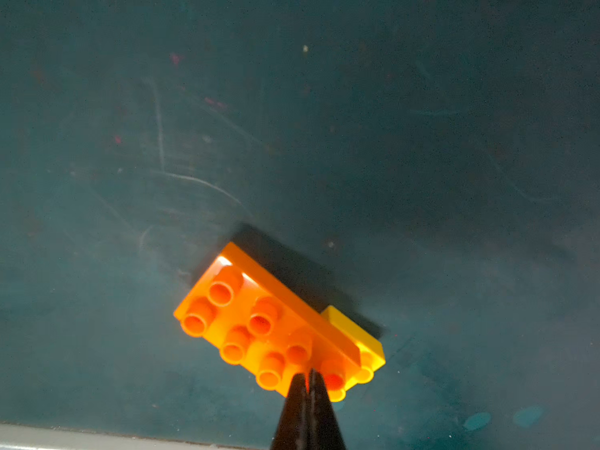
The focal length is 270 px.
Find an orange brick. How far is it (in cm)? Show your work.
Position in the image: (239, 309)
Opposite edges: (199, 279), (344, 397)
Apparent span = √((344 - 199)² + (397 - 279)²) = 187 px
Actual span ≈ 6.4 cm
Distance = focal length · actual span / apparent span = 270 · 6.4 / 187 = 9.2 cm
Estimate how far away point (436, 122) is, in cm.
8.3
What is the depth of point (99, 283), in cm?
10.9
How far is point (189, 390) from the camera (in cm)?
14.1
